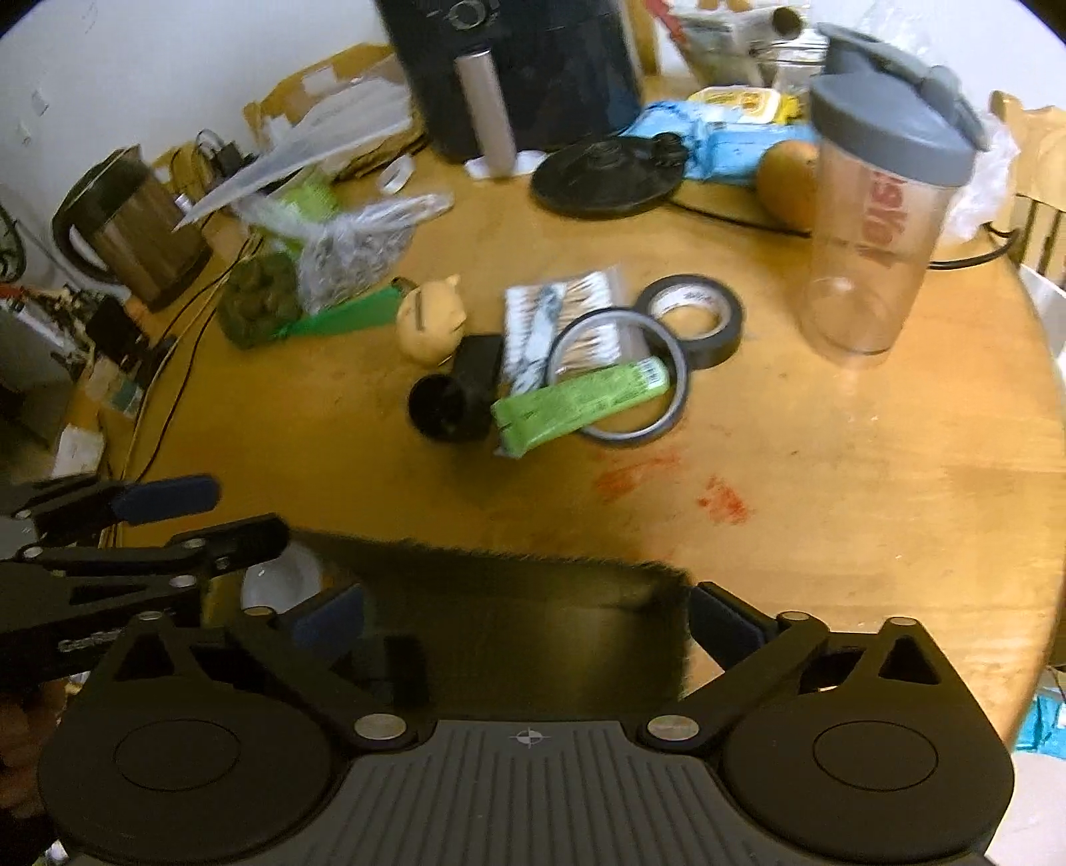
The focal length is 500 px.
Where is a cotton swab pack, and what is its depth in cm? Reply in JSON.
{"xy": [567, 314], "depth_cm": 30.7}
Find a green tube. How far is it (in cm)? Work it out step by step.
Position in the image: (580, 404)
Endpoints: (573, 378), (588, 425)
Size in the image = sqrt((588 - 573)^2 + (425 - 378)^2) = 49 px
Physical size ≈ 2.8 cm
Distance = focal length * physical size / size in the image = 500 * 2.8 / 49 = 28.6 cm
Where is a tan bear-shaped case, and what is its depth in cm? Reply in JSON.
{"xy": [430, 324], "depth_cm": 31.6}
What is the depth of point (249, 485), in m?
0.330
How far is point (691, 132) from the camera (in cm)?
39.7
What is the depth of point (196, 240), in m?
0.572
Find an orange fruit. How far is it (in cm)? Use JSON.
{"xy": [787, 177], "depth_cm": 30.6}
